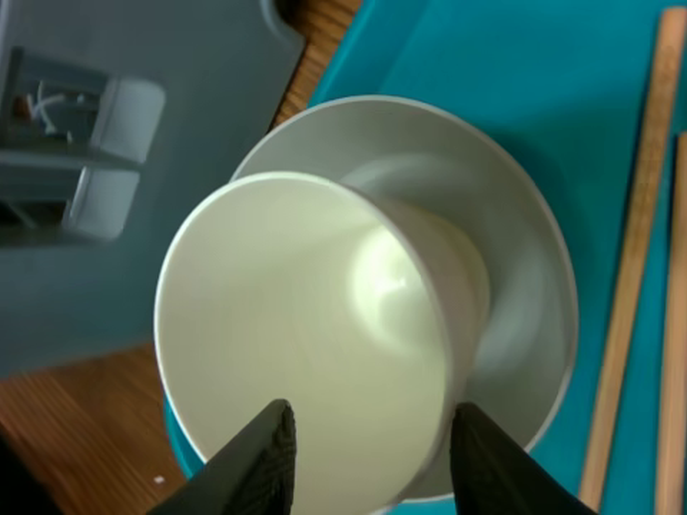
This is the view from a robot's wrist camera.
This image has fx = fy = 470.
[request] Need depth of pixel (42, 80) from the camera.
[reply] Estimated at 13.0 cm.
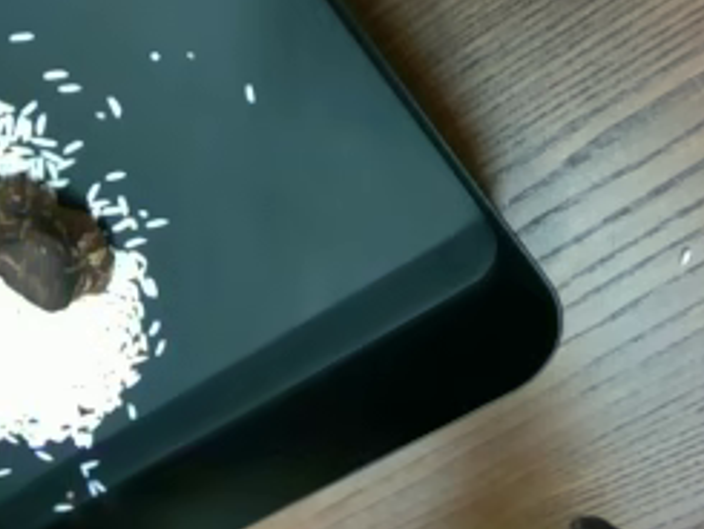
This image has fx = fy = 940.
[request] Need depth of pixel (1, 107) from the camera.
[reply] Estimated at 25.2 cm.
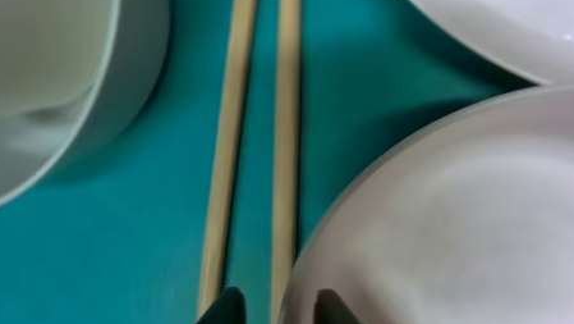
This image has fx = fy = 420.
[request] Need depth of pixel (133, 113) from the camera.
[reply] Estimated at 12.9 cm.
